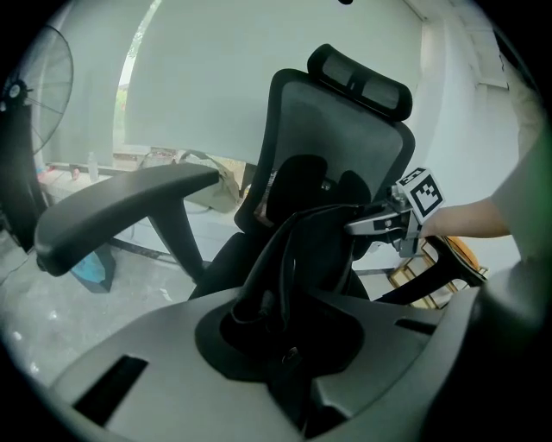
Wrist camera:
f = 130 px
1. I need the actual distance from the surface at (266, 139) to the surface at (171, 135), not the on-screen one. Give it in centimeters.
56.7 cm
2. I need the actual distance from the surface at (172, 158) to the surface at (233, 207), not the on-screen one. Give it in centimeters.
41.4 cm
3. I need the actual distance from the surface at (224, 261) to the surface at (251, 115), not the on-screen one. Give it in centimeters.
62.3 cm
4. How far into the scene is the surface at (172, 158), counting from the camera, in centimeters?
52.3 cm
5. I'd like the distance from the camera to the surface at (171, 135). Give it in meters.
0.491 m
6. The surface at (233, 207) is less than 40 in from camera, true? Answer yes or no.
Yes
